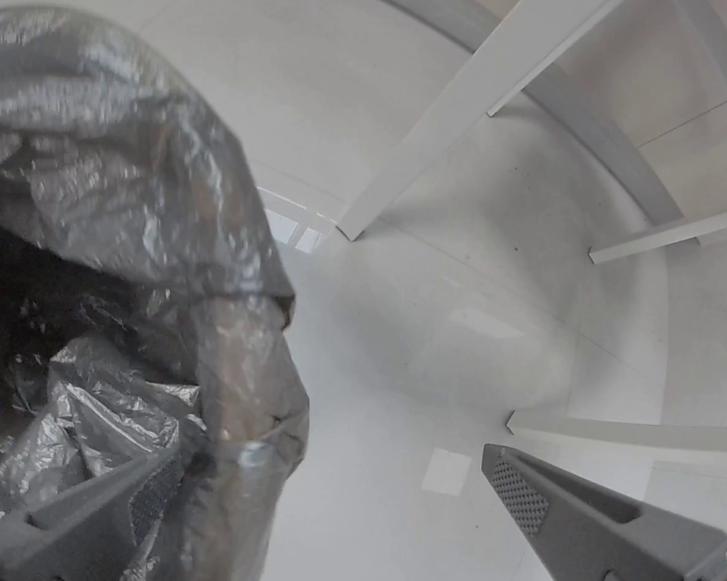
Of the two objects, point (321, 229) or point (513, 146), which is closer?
point (321, 229)

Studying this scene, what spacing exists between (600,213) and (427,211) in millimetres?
473

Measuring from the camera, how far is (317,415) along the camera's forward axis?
30.4 centimetres

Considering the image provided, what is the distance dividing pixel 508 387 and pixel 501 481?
0.365m

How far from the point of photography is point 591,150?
24.14 inches

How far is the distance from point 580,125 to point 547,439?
62.0cm

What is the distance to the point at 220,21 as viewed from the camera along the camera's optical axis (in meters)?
0.335

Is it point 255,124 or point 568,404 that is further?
point 568,404

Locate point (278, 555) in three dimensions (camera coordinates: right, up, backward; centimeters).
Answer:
(-8.0, -27.2, -25.5)

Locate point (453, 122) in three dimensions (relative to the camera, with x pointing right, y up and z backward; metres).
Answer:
(0.054, 0.098, -0.171)

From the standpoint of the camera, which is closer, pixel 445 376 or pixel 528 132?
pixel 445 376

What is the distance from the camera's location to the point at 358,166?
371 millimetres

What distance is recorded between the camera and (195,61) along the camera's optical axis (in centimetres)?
31.2

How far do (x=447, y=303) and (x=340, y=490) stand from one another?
0.246m

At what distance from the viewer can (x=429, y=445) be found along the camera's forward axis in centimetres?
34.4

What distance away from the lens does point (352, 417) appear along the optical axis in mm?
314

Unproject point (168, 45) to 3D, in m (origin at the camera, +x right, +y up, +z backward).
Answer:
(-0.246, 0.325, -0.301)

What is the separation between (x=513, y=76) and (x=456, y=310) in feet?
0.956

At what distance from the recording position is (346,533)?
0.942 ft

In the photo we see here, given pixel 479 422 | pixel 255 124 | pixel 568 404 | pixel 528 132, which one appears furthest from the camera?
pixel 528 132

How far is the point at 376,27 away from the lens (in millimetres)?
440

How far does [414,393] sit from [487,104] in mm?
291

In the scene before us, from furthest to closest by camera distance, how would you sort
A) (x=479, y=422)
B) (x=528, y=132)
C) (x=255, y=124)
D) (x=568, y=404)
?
(x=528, y=132), (x=568, y=404), (x=479, y=422), (x=255, y=124)
